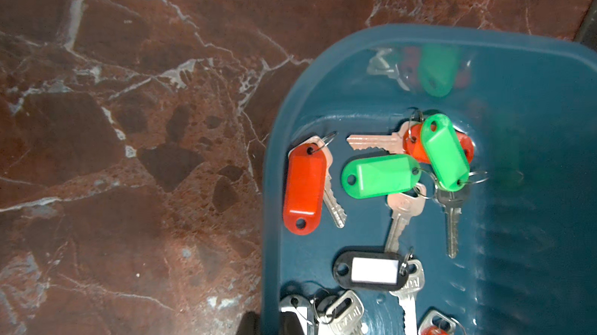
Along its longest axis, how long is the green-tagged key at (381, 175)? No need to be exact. 5 cm.
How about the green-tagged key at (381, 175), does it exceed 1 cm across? Yep.
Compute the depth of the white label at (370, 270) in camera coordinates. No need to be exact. 15 cm.
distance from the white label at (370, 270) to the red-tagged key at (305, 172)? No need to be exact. 7 cm.
